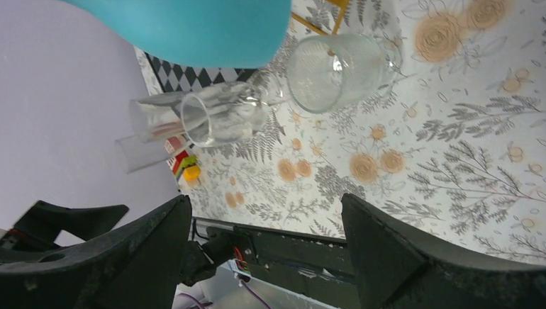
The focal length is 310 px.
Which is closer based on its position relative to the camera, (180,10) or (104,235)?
(104,235)

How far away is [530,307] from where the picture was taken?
0.153 ft

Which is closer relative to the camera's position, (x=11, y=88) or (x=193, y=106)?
(x=193, y=106)

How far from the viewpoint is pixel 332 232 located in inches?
18.81

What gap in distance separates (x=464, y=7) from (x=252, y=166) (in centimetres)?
40.2

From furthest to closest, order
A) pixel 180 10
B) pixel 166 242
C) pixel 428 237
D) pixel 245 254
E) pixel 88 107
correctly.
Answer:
pixel 88 107
pixel 245 254
pixel 180 10
pixel 166 242
pixel 428 237

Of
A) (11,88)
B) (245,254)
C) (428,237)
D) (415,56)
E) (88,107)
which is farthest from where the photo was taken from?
(88,107)

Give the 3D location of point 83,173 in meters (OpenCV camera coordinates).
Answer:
(-0.513, 0.051, 0.811)

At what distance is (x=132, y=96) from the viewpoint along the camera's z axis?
2.982 feet

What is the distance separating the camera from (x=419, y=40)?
1.019 feet

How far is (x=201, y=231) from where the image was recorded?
0.83m

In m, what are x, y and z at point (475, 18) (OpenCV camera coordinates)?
(0.178, -0.119, 0.273)

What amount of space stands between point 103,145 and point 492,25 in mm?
887

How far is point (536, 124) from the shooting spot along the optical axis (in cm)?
26.3

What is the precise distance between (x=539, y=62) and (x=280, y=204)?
1.312ft

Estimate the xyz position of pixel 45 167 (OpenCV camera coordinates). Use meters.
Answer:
(-0.578, 0.034, 0.759)

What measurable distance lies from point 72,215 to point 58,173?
0.46m

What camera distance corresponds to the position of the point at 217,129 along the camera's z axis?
31.2 cm

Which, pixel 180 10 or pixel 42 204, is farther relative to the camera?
pixel 42 204

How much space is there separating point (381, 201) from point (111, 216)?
0.37 meters

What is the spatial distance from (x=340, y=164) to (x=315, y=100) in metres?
0.17

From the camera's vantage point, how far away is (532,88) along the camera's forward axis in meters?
0.26

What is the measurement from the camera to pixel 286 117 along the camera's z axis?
1.569ft
